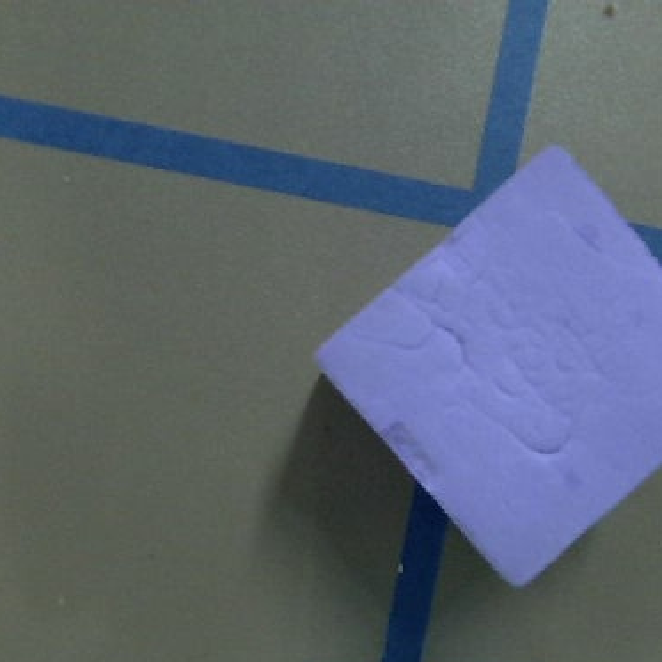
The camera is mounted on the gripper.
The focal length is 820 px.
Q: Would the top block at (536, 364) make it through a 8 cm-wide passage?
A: yes
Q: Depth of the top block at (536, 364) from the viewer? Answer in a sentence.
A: I'd say 15.1 cm.
